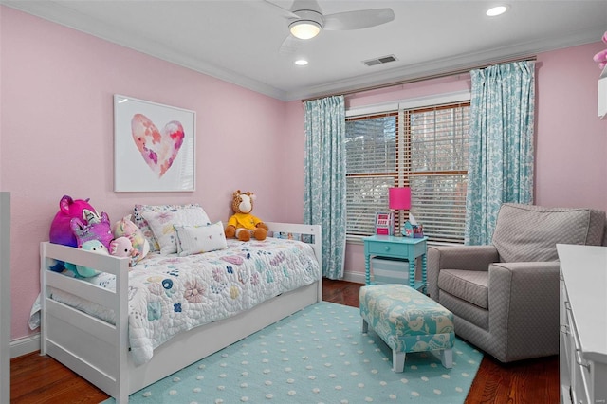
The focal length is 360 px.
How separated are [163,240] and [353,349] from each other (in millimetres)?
1737

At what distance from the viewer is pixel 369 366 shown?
2.27 m

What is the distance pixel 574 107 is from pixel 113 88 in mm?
3866

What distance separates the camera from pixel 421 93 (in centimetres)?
388

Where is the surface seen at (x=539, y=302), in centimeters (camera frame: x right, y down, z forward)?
(149, 63, 227)

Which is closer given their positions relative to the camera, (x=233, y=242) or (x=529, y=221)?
(x=529, y=221)

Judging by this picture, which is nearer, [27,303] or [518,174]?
[27,303]

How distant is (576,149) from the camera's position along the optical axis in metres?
3.06

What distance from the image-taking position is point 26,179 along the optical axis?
8.00 feet

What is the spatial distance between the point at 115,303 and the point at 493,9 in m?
3.13

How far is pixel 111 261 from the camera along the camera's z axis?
1.93 metres

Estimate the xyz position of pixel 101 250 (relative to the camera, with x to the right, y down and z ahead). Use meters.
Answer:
(-1.34, 0.32, 2.38)

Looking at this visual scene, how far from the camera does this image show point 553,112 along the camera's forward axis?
10.3 feet

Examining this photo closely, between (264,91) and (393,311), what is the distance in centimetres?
321

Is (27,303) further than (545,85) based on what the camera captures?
No

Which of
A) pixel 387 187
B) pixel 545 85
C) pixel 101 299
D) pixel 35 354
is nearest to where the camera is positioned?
pixel 101 299

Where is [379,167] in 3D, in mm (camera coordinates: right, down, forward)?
(899, -408, 4234)

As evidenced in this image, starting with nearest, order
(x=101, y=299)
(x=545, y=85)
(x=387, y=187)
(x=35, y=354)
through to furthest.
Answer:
(x=101, y=299), (x=35, y=354), (x=545, y=85), (x=387, y=187)

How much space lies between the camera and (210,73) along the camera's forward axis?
3764 millimetres

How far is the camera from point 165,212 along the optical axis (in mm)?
3143

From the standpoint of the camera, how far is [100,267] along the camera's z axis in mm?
2014

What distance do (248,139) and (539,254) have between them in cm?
312

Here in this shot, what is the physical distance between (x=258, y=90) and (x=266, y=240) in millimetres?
1886
